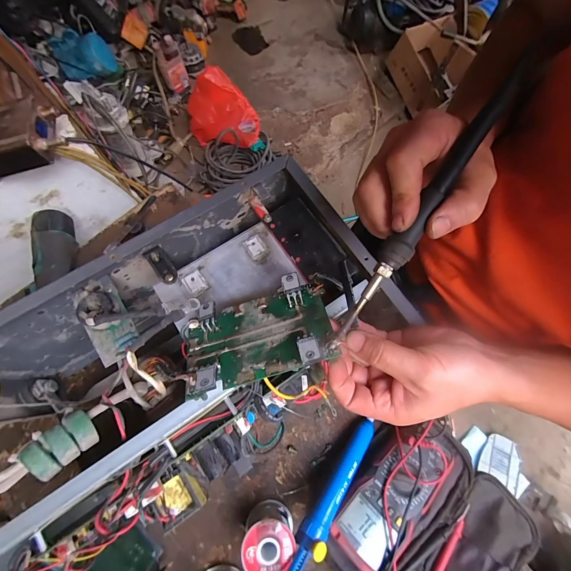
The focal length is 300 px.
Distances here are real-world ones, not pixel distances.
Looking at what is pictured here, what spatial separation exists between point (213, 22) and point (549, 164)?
84.15 inches

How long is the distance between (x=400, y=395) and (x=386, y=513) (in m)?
0.249

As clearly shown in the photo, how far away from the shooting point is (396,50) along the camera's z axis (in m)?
1.488

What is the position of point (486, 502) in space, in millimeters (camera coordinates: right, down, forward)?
(288, 311, 409)

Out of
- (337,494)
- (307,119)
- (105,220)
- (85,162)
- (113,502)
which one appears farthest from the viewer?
(307,119)

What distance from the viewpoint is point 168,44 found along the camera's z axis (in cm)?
143.5

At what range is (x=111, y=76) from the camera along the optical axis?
1433mm

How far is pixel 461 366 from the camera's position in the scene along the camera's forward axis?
0.693 ft

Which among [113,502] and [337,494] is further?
[337,494]

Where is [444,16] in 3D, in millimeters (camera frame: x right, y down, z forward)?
(783, -1315, 1480)

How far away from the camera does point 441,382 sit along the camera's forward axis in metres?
0.207

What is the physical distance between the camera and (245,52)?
1.711 meters

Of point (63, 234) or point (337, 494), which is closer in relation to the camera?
point (337, 494)

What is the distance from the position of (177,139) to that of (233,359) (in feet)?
5.071

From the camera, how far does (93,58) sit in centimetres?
131.0

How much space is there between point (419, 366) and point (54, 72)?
182.3 cm

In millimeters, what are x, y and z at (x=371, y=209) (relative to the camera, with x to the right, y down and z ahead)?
(63, -55, 216)

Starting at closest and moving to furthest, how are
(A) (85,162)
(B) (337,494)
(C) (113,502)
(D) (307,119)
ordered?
(C) (113,502) < (B) (337,494) < (A) (85,162) < (D) (307,119)

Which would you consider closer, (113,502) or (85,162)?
(113,502)

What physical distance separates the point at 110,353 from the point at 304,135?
60.64 inches

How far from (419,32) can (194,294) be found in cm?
177.1

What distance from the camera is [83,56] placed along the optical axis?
133.9 cm

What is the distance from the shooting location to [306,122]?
158.0 centimetres
